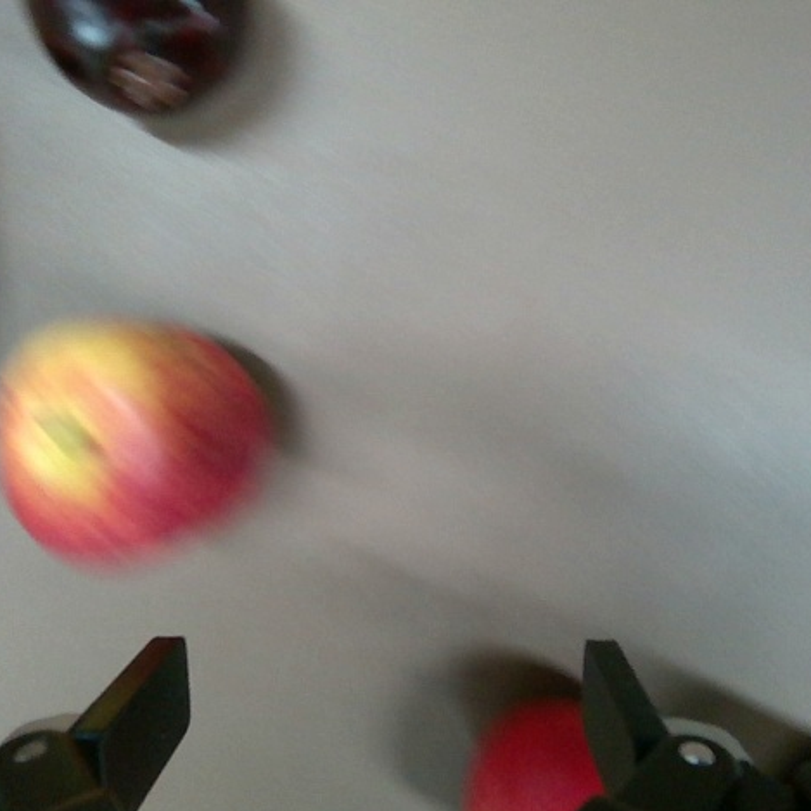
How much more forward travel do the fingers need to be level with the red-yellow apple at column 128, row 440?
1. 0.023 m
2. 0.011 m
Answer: 1
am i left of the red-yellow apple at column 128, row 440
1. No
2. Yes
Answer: 1
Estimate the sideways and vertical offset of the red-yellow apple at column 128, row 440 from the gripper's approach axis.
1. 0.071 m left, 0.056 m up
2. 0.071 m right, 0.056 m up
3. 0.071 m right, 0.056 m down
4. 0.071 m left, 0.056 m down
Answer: 1
